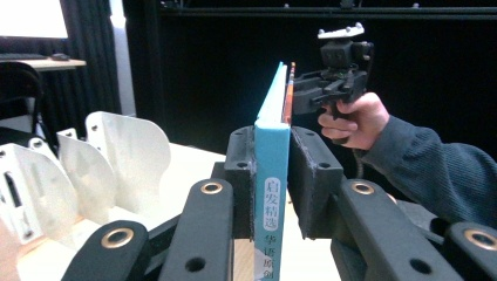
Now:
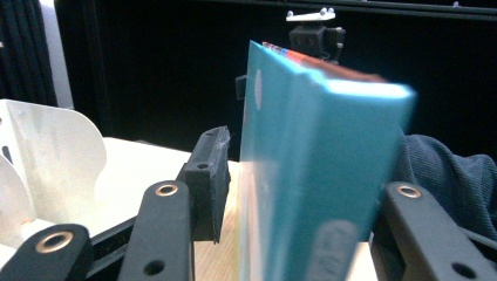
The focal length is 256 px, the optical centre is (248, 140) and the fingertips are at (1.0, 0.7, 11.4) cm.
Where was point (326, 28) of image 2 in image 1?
[353, 43]
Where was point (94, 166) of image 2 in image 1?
[159, 165]
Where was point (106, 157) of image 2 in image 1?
[170, 158]
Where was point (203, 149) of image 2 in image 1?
[237, 148]
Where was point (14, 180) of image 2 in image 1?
[104, 174]
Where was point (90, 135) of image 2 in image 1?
[158, 140]
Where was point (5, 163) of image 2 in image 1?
[99, 160]
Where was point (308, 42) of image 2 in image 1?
[337, 56]
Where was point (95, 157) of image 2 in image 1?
[160, 158]
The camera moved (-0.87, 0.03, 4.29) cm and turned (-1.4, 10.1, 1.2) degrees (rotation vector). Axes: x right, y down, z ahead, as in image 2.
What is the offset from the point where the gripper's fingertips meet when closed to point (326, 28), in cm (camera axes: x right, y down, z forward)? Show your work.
Match in image 1: (353, 43)
Lens distortion: small, but there's too little parallax to triangulate reliably
Estimated depth ~ 31.0 cm
Right of the camera = (x - centre x) * depth / focal length = (326 - 248) * 31.0 / 256 = 9.4 cm
Down from the camera = (y - centre y) * depth / focal length = (28 - 140) * 31.0 / 256 = -13.6 cm
Offset = (right, down, depth) - fingertips = (9.4, -13.6, 31.0) - (1.0, 0.7, 11.4) = (8.4, -14.3, 19.6) cm
Between the fingers? no
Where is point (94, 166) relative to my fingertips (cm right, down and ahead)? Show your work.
Match in image 1: (159, 165)
Lens distortion: small, but there's too little parallax to triangulate reliably
Estimated depth ~ 28.9 cm
Right of the camera ~ -17.6 cm
Down from the camera ~ 3.0 cm
Offset = (right, down, depth) - fingertips = (-17.6, 3.0, 28.9) - (1.0, 0.7, 11.4) = (-18.6, 2.3, 17.5) cm
Between the fingers? no
